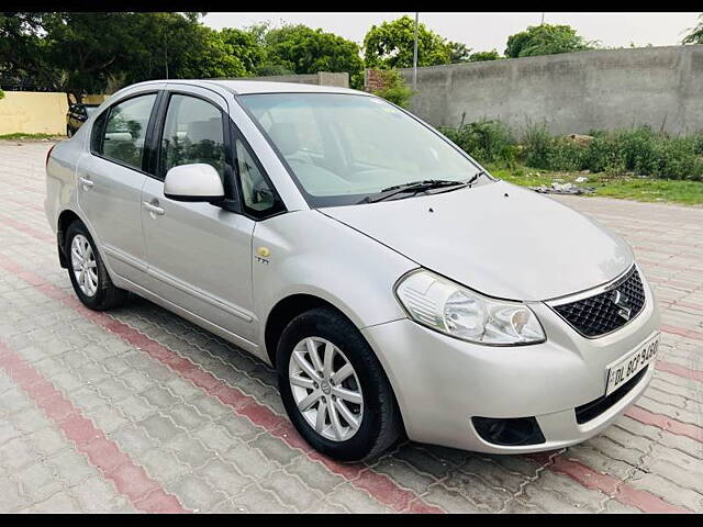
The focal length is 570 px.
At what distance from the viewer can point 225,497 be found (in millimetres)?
2359

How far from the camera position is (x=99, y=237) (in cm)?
402

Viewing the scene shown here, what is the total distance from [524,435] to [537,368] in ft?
0.95

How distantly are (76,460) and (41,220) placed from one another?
246 inches

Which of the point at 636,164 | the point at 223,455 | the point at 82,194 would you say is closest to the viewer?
the point at 223,455

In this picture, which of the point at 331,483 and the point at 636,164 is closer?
the point at 331,483

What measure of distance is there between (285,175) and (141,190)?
1239 millimetres

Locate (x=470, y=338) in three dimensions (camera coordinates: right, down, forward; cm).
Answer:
(44, 28, 210)

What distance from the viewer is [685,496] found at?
7.73ft

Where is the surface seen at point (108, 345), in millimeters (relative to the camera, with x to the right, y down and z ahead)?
(-1641, 552, 3836)

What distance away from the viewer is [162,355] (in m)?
3.69

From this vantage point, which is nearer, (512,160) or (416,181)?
(416,181)

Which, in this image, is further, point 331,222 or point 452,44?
point 452,44

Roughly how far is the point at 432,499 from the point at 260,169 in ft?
5.56

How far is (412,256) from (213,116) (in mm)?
1547

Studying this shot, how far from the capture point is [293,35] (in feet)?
170

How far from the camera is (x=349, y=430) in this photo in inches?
97.3

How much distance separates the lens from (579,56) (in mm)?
15117

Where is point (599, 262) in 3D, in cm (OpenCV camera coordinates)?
(109, 0, 249)

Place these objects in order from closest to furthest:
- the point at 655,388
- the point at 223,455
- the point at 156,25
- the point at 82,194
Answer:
the point at 223,455 → the point at 655,388 → the point at 82,194 → the point at 156,25

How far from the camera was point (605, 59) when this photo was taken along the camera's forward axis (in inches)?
573

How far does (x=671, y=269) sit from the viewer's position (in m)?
5.57

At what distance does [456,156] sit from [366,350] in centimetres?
180
